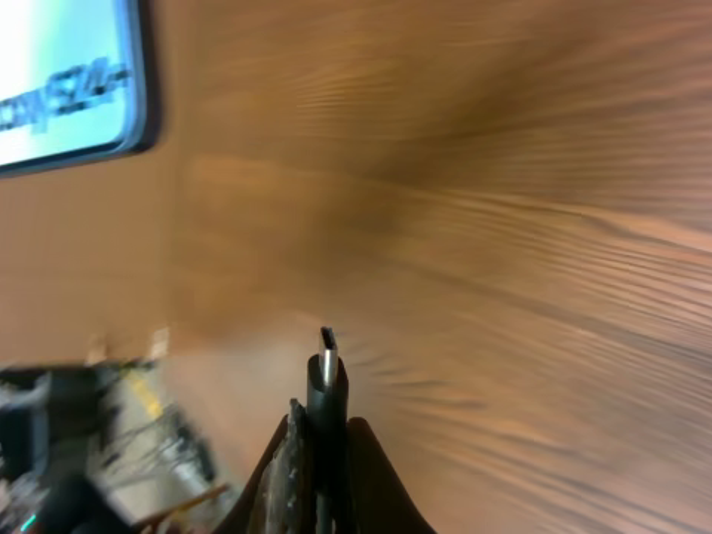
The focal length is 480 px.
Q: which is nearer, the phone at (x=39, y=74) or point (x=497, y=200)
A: The phone at (x=39, y=74).
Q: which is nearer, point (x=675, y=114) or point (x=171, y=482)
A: Point (x=675, y=114).
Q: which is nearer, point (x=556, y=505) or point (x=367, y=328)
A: Point (x=556, y=505).
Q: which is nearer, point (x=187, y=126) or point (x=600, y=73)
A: Point (x=600, y=73).
